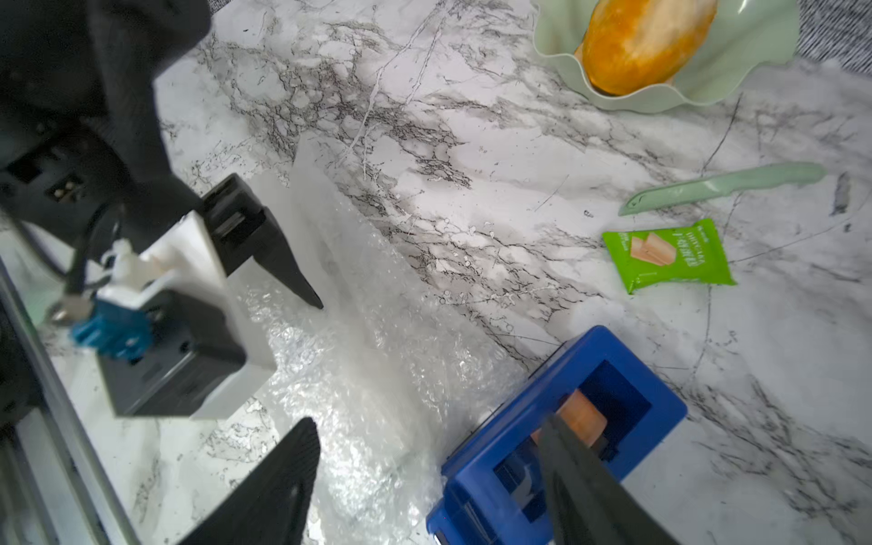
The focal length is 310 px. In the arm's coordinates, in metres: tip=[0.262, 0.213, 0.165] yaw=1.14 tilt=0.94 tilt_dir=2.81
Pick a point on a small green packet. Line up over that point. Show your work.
Small green packet: at (671, 255)
Going straight down, the gripper lands at: (451, 433)
Gap right in the picture ≈ 0.180 m
Gap up in the picture ≈ 0.120 m
Picture right, in the arm's axes = (cos(yaw), sin(yaw)) = (cos(1.14), sin(1.14)) = (0.418, 0.909)
Picture up, in the arm's axes = (-sin(yaw), cos(yaw)) = (-0.909, 0.418)
Move = gap right × picture right + gap up × picture up = 0.180 × (0.418, 0.909) + 0.120 × (-0.909, 0.418) = (-0.034, 0.214) m
New position = tip + move = (0.262, 0.213) + (-0.034, 0.214) = (0.228, 0.427) m
Length of the move = √((-0.034)² + 0.214²) = 0.217 m
Lined up already (within 0.02 m)? 0.217 ≥ 0.02, so no
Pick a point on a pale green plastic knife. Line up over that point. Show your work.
Pale green plastic knife: at (723, 187)
Going straight down, the gripper lands at: (451, 433)
Gap right in the picture ≈ 0.252 m
Gap up in the picture ≈ 0.187 m
Picture right, in the arm's axes = (cos(yaw), sin(yaw)) = (cos(1.14), sin(1.14)) = (0.418, 0.909)
Picture up, in the arm's axes = (-sin(yaw), cos(yaw)) = (-0.909, 0.418)
Move = gap right × picture right + gap up × picture up = 0.252 × (0.418, 0.909) + 0.187 × (-0.909, 0.418) = (-0.065, 0.307) m
New position = tip + move = (0.262, 0.213) + (-0.065, 0.307) = (0.197, 0.520) m
Length of the move = √((-0.065)² + 0.307²) = 0.314 m
Lined up already (within 0.02 m)? 0.314 ≥ 0.02, so no
